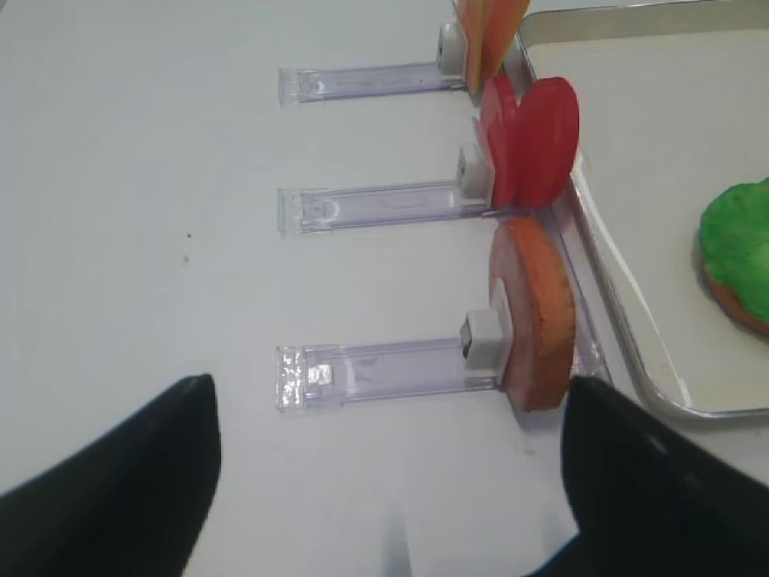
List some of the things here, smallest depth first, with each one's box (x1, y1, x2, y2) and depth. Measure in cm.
1. toy burger bun: [490, 218, 576, 411]; 25.9 cm
2. clear plastic rail: [276, 338, 495, 412]; 33.9 cm
3. brown toy patty: [702, 266, 769, 337]; 35.0 cm
4. red toy tomato slice: [512, 77, 579, 208]; 35.1 cm
5. red toy tomato slice: [481, 76, 519, 208]; 35.1 cm
6. toy burger bun: [699, 179, 769, 337]; 36.8 cm
7. clear plastic rail: [278, 180, 499, 236]; 41.3 cm
8. metal tray: [519, 0, 769, 418]; 45.7 cm
9. clear plastic rail: [279, 61, 465, 106]; 49.2 cm

